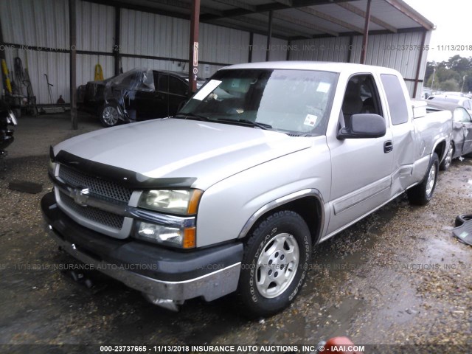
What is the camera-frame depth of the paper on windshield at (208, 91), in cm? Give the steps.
Edges: (191, 98), (221, 81)
Real size across the line of sight ≈ 35.8 cm
Size in pixels = √((221 - 191)² + (98 - 81)²) = 34 px
Focal length ≈ 380 px
Depth = focal length × real size / size in pixels = 380 × 35.8 / 34 = 400.1 cm
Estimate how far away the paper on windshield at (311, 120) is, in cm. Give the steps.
Edges: (312, 114), (308, 126)
Real size across the line of sight ≈ 9.9 cm
Size in pixels = √((312 - 308)² + (126 - 114)²) = 13 px
Depth = focal length × real size / size in pixels = 380 × 9.9 / 13 = 289.4 cm
